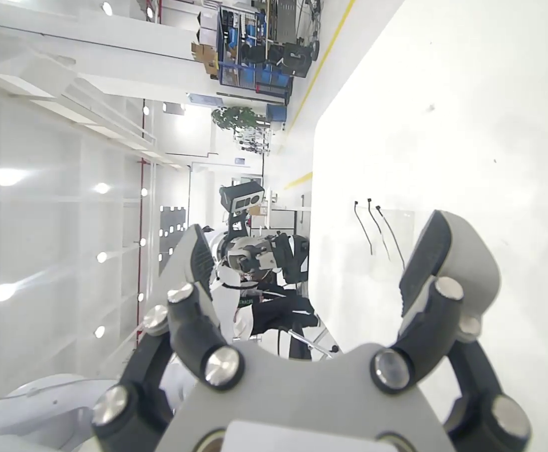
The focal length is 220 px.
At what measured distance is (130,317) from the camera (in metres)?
6.73

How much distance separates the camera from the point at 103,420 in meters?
0.07

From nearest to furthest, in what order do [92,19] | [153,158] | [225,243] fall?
[225,243], [92,19], [153,158]

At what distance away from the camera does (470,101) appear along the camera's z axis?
17.6 cm

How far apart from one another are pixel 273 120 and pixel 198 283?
227.15 inches

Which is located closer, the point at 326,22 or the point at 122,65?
the point at 326,22

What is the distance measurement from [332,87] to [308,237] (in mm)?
1971

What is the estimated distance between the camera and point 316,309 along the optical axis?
62.9 centimetres

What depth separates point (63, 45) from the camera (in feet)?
13.82

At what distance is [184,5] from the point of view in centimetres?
533.2

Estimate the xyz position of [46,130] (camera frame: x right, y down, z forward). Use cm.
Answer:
(-392.0, -171.0, 449.2)

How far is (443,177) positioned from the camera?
20.7 cm

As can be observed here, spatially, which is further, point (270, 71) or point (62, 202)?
point (62, 202)

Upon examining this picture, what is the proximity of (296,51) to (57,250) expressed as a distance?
17.845 ft

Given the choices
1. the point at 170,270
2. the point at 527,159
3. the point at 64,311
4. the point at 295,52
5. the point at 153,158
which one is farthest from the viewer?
the point at 153,158

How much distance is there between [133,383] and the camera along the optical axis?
7.7 cm

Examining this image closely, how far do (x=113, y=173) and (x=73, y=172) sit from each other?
3.406 feet

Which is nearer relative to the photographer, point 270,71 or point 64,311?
point 270,71

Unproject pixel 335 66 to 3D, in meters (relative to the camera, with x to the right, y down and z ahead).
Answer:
(0.692, -1.798, 2.275)

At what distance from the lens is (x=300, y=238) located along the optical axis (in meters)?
3.10

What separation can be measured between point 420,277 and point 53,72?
217.39 inches

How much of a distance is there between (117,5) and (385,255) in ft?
24.39

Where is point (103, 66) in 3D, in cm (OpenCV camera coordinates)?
(-301.0, -291.5, 436.2)
